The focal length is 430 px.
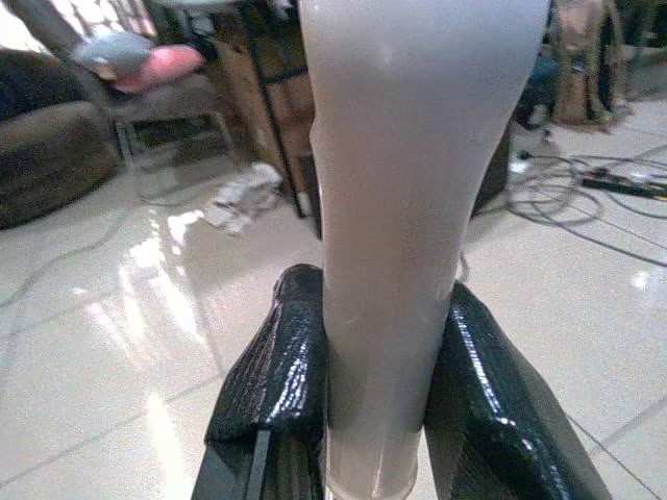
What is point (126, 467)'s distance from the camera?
809 millimetres

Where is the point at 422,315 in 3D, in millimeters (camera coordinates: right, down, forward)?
(12, 9, 63)

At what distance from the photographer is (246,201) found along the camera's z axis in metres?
1.408

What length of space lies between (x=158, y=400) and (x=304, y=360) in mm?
982

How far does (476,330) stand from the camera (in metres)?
0.069

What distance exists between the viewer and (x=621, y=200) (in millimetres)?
1127

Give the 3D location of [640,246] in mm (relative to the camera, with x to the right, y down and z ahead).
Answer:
(707, -11, 988)

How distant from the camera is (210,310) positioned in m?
1.105

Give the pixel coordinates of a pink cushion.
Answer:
(167, 59)

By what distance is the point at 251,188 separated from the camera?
1395mm

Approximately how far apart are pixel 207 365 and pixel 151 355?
0.527 ft

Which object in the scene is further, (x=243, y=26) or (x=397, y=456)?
(x=243, y=26)

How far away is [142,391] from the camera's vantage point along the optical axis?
3.084 feet

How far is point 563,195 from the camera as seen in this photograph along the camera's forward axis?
1.187m

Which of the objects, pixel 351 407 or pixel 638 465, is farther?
pixel 638 465

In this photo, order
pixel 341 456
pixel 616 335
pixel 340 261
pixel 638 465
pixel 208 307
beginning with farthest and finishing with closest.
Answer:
pixel 208 307
pixel 616 335
pixel 638 465
pixel 341 456
pixel 340 261

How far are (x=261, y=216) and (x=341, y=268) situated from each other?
4.560ft

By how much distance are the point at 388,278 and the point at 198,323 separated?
1093 mm
